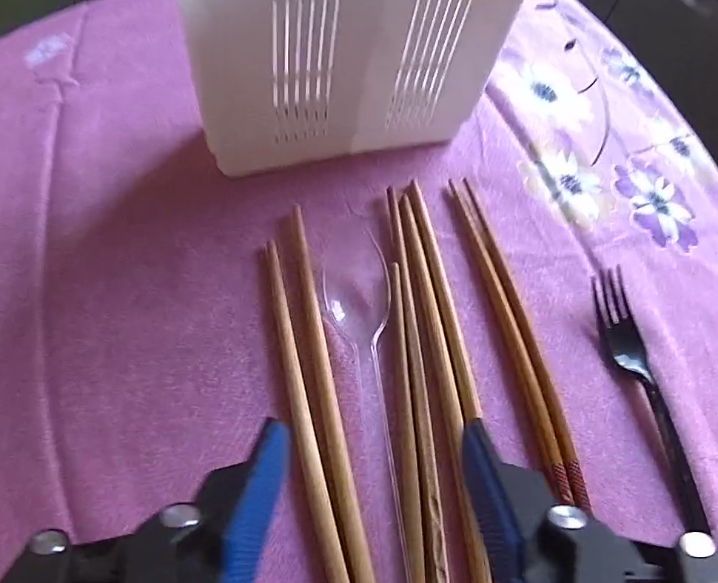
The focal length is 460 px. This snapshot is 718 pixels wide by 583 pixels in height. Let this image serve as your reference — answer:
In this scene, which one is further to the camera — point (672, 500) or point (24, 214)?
point (24, 214)

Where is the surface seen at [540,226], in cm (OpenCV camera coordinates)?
(9.4, -3.5, 22.3)

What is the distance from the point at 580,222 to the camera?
228 millimetres

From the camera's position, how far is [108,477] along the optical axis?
14.9 cm

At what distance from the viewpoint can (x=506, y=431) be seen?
176 mm

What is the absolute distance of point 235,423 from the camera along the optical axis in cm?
16.6

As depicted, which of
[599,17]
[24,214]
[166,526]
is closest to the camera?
[166,526]

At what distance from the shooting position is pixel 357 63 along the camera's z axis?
169 millimetres

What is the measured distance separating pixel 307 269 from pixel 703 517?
0.236 m

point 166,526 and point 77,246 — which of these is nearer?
point 166,526

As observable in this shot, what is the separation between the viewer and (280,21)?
139mm

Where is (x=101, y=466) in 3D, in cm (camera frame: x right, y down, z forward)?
(-10.3, 6.8, 15.1)

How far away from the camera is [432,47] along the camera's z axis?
0.558 ft

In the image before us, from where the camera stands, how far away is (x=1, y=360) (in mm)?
161

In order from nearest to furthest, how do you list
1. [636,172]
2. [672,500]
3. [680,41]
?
1. [672,500]
2. [636,172]
3. [680,41]

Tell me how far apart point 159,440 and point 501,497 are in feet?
0.439

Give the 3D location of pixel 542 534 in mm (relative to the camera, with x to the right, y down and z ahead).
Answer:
(33, 44, 69)

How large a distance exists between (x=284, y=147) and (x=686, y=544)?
208 millimetres

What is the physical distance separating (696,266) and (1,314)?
15.46 inches

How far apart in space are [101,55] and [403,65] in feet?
0.742

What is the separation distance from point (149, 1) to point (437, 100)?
266mm

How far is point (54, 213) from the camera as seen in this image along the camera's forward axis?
0.196 meters

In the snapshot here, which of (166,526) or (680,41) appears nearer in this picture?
(166,526)
